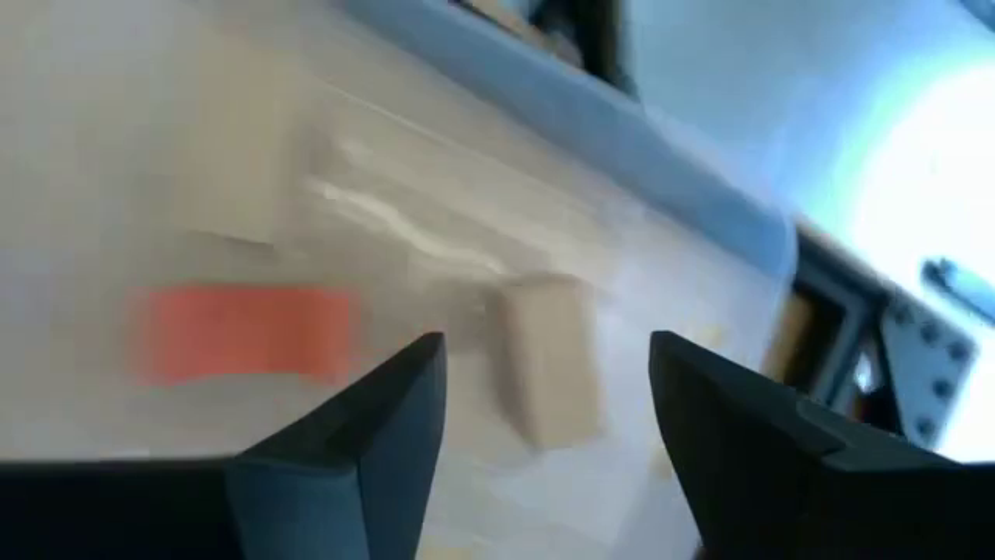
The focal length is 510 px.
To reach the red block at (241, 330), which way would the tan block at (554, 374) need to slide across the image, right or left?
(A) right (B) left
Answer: (B) left
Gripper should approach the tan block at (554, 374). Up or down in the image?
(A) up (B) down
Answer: (B) down
